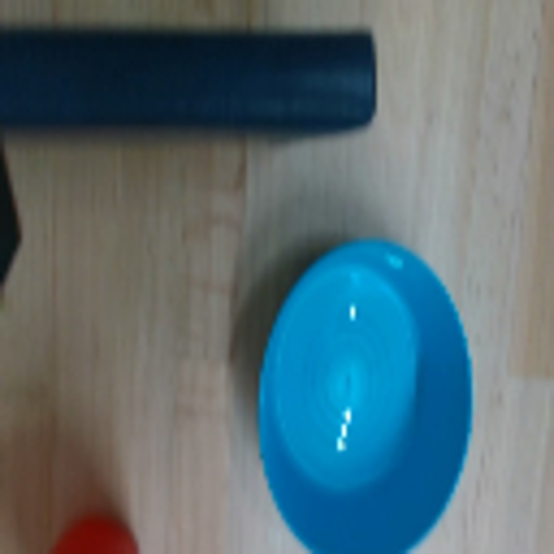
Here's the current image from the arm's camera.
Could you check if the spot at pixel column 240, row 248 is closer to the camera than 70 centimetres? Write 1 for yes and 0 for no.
1
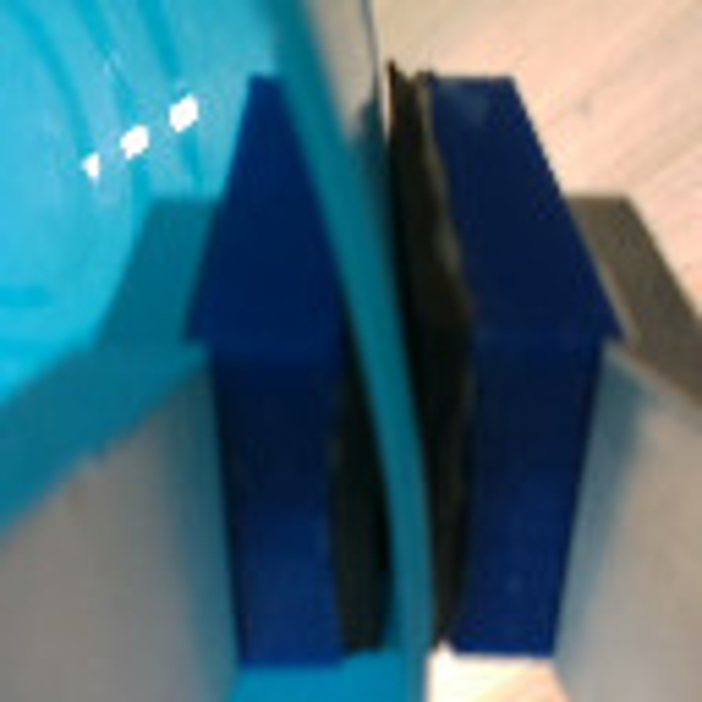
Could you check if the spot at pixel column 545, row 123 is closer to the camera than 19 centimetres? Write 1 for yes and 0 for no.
0
